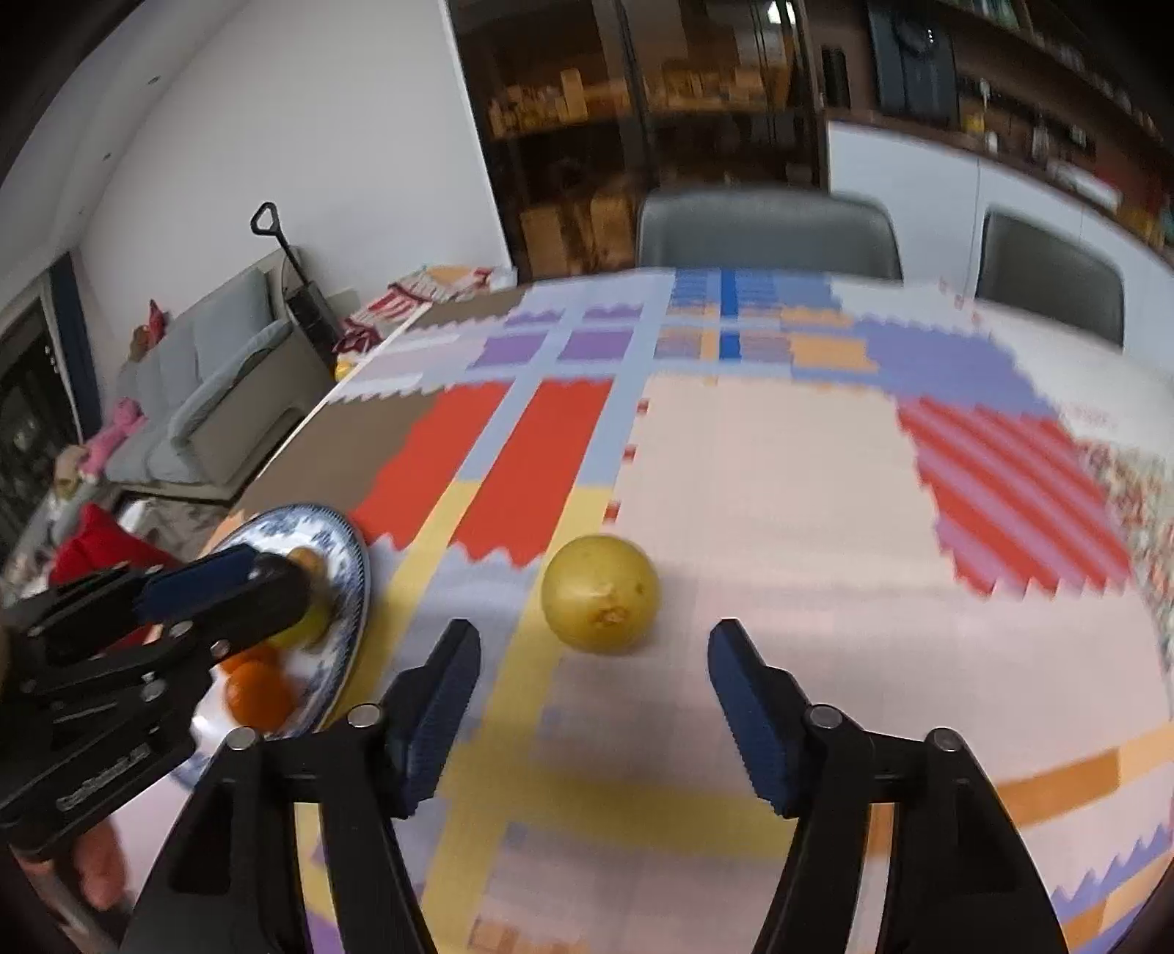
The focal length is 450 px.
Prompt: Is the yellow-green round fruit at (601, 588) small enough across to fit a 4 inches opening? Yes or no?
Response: Yes.

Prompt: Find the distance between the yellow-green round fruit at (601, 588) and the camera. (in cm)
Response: 16.9 centimeters.

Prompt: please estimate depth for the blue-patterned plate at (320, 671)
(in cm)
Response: 19.2 centimeters.

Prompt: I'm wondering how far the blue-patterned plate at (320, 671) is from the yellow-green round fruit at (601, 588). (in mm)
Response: 156 millimeters.

